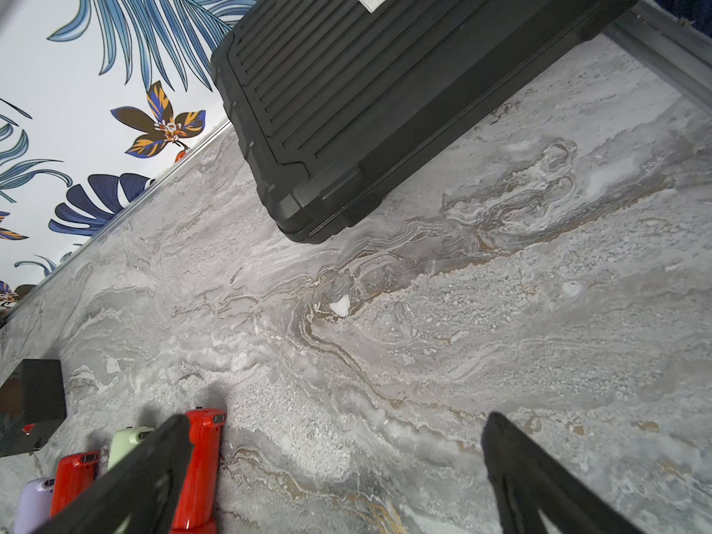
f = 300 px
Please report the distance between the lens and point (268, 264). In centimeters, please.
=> 33.4 cm
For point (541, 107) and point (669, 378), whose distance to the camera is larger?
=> Point (541, 107)
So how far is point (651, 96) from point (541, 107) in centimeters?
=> 6.7 cm
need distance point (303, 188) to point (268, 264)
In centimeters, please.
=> 12.4 cm
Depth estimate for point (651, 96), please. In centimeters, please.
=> 22.9 cm
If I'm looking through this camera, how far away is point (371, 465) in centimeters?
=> 24.1 cm
